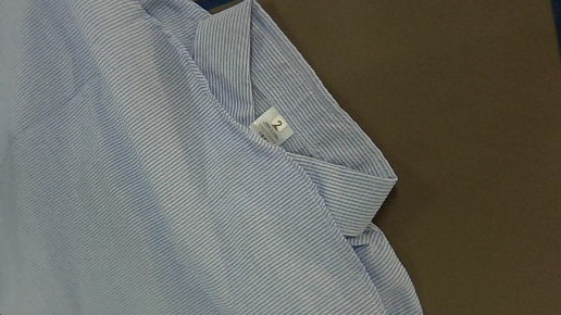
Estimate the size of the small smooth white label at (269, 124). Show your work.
True span ≈ 2.3 cm
Edge pixels: (261, 115), (282, 141)
Span in the image = sqrt((282 - 261)^2 + (141 - 115)^2) = 33 px
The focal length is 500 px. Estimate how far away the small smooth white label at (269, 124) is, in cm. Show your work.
Depth = focal length * true span / span in the image = 500 * 2.3 / 33 = 34.8 cm
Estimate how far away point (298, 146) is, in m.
0.341
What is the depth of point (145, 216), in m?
0.373
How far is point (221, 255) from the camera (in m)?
0.343
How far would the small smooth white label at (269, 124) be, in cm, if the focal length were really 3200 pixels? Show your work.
Depth = focal length * true span / span in the image = 3200 * 2.3 / 33 = 223.0 cm
